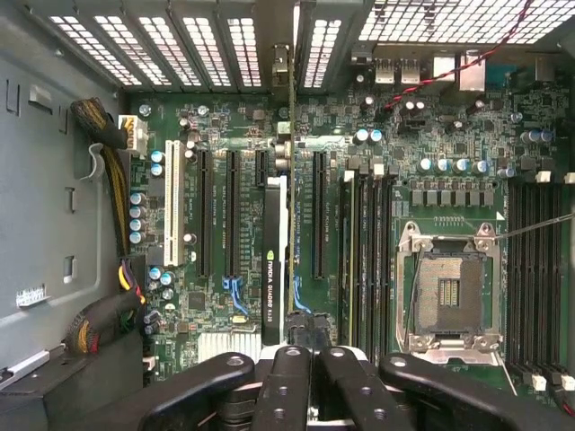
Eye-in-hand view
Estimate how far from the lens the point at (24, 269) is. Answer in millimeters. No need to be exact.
160 millimetres

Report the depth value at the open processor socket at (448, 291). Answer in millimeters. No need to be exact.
254 millimetres

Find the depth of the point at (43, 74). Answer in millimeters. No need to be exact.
170 millimetres

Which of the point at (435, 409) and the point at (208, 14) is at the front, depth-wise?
The point at (435, 409)

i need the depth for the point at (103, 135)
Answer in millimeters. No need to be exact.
190 millimetres

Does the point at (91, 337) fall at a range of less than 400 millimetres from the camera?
Yes

